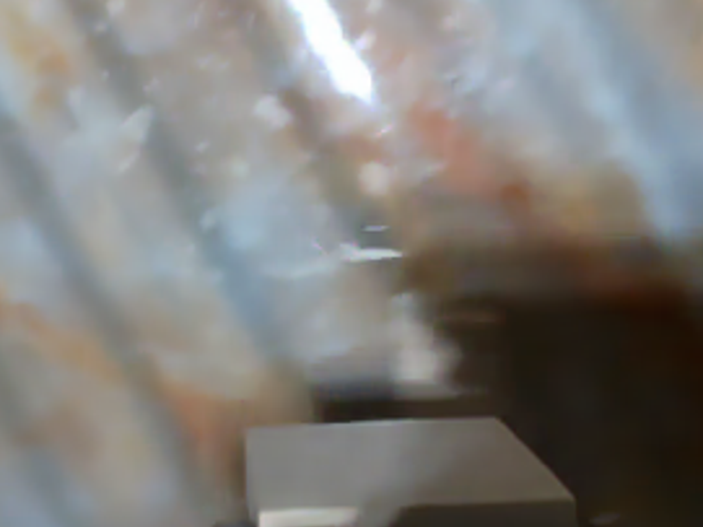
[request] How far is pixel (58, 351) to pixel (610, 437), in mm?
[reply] 179 mm
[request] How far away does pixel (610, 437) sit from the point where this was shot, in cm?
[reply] 38.0 cm
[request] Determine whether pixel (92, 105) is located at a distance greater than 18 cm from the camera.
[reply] Yes
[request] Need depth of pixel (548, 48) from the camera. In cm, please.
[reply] 36.9 cm
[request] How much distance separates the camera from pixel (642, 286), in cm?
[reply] 37.6 cm
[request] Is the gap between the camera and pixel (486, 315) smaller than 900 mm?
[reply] Yes
